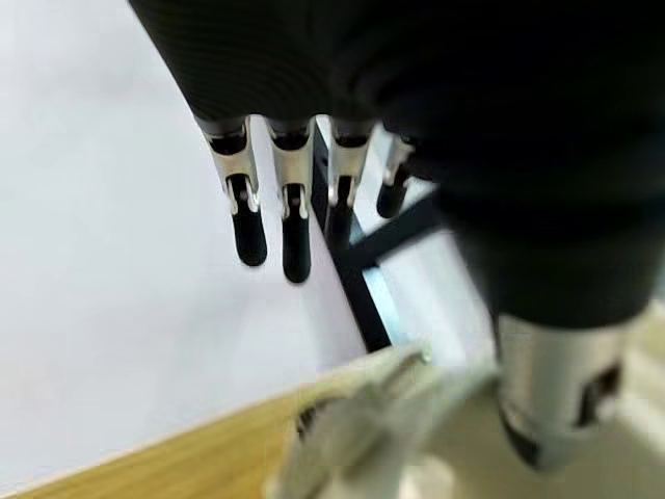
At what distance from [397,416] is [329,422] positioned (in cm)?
1.5

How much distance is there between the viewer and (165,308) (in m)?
0.18

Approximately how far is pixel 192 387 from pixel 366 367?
125 mm

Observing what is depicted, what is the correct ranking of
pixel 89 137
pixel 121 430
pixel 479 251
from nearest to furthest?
pixel 479 251 → pixel 121 430 → pixel 89 137

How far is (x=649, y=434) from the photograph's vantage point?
0.322 feet

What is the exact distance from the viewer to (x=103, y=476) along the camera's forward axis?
4.19 inches

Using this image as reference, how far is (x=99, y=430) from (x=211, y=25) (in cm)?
16.6

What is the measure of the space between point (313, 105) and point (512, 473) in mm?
107

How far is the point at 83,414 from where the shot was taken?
0.471 feet

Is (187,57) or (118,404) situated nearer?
(187,57)

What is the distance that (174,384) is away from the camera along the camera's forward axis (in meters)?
0.17

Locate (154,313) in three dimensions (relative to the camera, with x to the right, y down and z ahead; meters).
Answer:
(-0.099, 0.024, 0.173)

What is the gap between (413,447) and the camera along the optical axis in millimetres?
69

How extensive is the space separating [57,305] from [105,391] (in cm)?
4.7

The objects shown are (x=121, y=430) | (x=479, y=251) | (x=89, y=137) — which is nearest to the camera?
(x=479, y=251)

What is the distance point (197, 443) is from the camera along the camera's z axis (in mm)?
121

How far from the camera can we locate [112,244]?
17.5cm

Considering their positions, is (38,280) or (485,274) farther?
(38,280)

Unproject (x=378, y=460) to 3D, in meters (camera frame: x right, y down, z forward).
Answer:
(0.008, 0.040, 0.068)

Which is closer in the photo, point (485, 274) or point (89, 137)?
point (485, 274)

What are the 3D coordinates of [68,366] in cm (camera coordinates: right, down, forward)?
(-12.3, 4.4, 14.7)

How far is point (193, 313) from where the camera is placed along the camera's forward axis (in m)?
0.18

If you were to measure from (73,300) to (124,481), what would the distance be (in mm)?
94
